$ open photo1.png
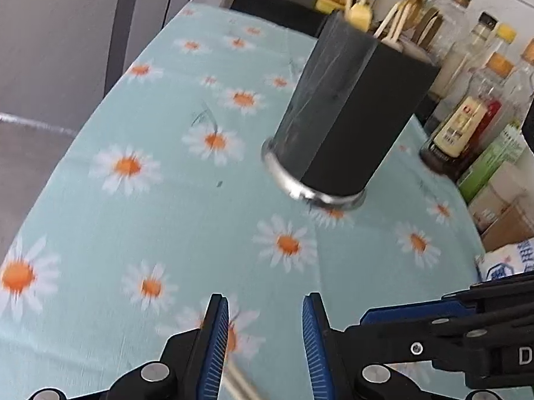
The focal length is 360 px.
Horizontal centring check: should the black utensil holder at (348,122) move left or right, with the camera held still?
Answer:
Left
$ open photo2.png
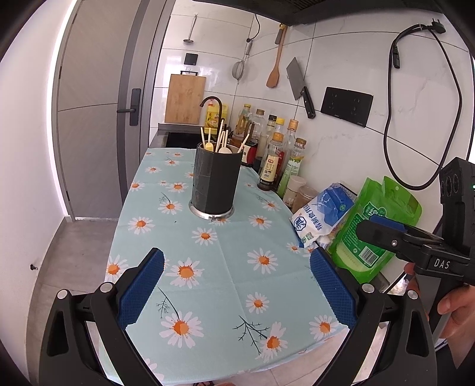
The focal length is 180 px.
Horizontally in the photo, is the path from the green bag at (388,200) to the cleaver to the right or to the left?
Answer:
Left
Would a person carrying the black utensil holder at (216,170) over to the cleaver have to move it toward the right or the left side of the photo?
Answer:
Right
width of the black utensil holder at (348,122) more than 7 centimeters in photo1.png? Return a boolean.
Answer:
True
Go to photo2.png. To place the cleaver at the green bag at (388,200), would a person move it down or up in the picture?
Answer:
Down
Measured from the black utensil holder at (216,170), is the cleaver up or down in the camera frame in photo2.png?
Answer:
Up
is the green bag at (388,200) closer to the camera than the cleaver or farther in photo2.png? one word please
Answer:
Closer
